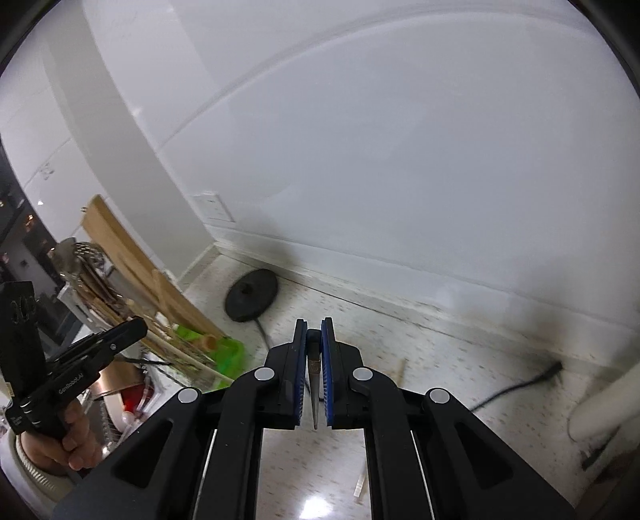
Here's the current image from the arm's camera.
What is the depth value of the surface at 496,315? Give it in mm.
273mm
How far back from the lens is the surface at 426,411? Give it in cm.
6.4cm
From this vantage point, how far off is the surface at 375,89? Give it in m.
0.169m
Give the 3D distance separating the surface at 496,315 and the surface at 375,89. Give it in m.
0.317m
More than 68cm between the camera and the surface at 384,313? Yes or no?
No
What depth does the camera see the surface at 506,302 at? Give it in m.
0.247m
